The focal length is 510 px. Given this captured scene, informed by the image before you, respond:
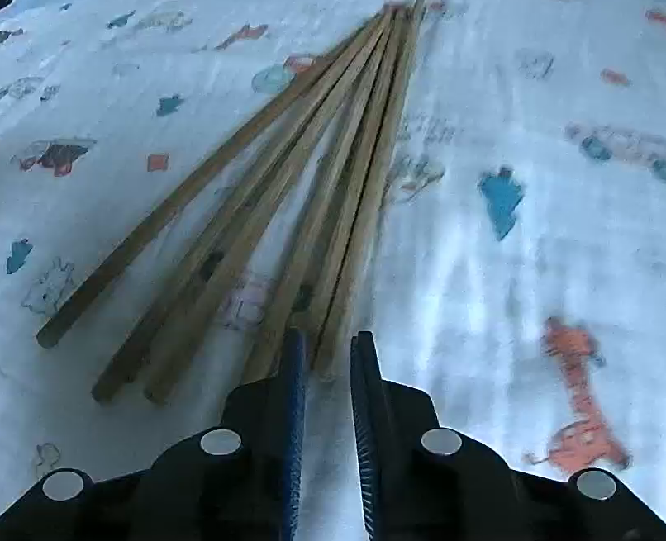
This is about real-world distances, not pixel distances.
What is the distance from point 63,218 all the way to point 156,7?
0.213 meters

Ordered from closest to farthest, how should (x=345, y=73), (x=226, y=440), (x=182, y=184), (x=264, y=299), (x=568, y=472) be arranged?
(x=226, y=440)
(x=568, y=472)
(x=264, y=299)
(x=182, y=184)
(x=345, y=73)

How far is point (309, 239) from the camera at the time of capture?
17.6cm

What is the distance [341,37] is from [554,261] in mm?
175

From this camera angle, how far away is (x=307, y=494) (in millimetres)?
127

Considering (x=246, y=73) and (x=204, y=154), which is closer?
(x=204, y=154)

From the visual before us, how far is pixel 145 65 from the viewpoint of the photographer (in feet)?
0.896

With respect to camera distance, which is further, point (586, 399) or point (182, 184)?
point (182, 184)

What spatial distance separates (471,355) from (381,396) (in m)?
0.057

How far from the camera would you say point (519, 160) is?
18.6cm

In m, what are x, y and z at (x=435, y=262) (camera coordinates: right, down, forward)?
(0.033, -0.002, 0.164)

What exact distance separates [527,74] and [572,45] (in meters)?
0.045

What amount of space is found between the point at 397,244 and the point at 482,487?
0.359 ft

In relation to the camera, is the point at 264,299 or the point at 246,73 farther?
the point at 246,73

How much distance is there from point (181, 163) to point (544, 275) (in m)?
0.155

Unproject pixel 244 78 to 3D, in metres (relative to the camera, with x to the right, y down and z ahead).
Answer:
(-0.045, -0.098, 0.246)

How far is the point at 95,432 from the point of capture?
0.476ft

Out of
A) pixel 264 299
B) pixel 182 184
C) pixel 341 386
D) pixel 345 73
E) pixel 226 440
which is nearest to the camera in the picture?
pixel 226 440

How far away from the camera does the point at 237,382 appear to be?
0.150 m

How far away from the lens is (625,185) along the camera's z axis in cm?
17.2

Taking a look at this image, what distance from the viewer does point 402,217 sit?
0.581 ft

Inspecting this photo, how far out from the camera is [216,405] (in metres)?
0.147

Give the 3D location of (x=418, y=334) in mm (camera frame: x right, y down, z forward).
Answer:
(25, 19, 150)
